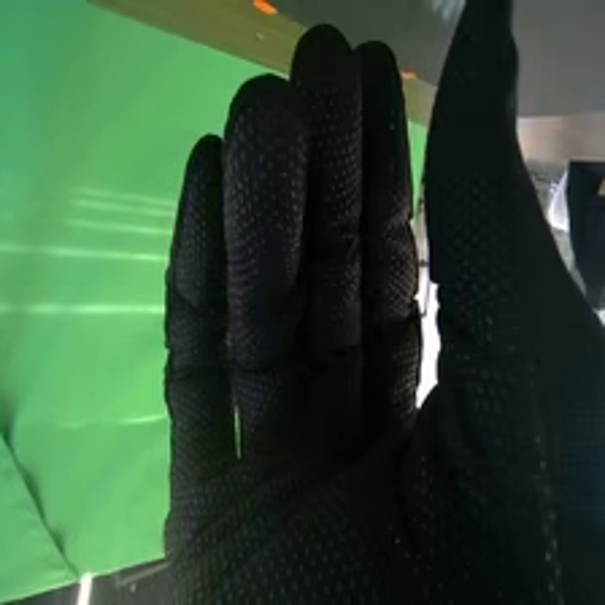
The spot at pixel 66,506 lies at roughly 1.01 metres from the camera.
The spot at pixel 158,452 lies at roughly 1.11 metres from the camera.
The spot at pixel 106,428 lies at roughly 1.01 metres from the camera.
The spot at pixel 1,330 lies at roughly 0.91 metres from the camera.
The spot at pixel 168,182 lies at roughly 1.01 metres from the camera.
The spot at pixel 33,552 lies at roughly 1.00 metres from the camera.
The spot at pixel 168,176 has a depth from the camera of 1.01 metres.
The segment joining the spot at pixel 33,552 and the spot at pixel 168,176 has a length of 0.83 metres.
